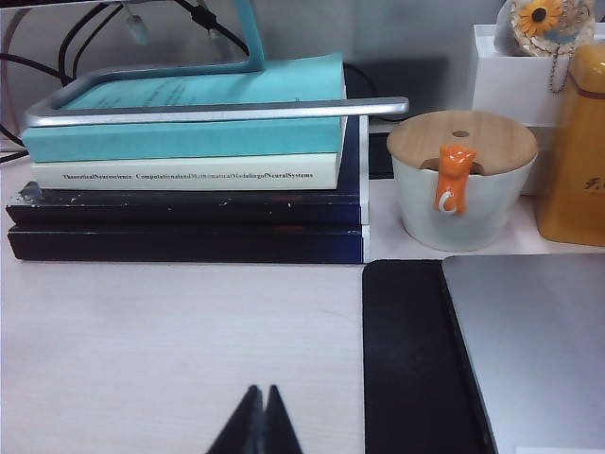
(1) depth check: the lidded cup at [459, 181] vs pixel [415, 28], which is farther
A) the lidded cup at [459, 181] B) pixel [415, 28]
Solution: B
(2) How far does the camera sit from pixel [326, 260]?
A) 0.557 m B) 0.194 m C) 0.328 m
Solution: C
(3) quick check: pixel [554, 344] or pixel [422, 172] closer to cam?
A) pixel [554, 344] B) pixel [422, 172]
Solution: A
(4) How much further from the lens than pixel [48, 327] is pixel [140, 91]?
A) 0.107 m B) 0.071 m
Solution: A
(5) I want to know how far pixel [216, 369] is from the camera.
A) 0.262 m B) 0.519 m
Solution: A
(6) Could you tell me how far apart pixel [422, 172] and the lidded cup at [459, 181] really are?
A) 0.013 m B) 0.029 m
Solution: B
